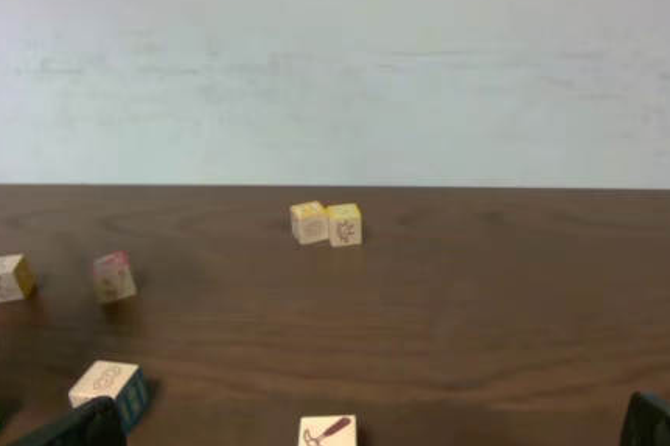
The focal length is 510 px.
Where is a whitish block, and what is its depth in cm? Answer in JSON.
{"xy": [2, 278], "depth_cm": 40.8}
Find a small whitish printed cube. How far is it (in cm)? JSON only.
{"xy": [112, 379], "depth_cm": 29.6}
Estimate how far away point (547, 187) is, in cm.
58.8
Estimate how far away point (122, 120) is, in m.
0.591
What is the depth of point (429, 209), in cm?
55.0
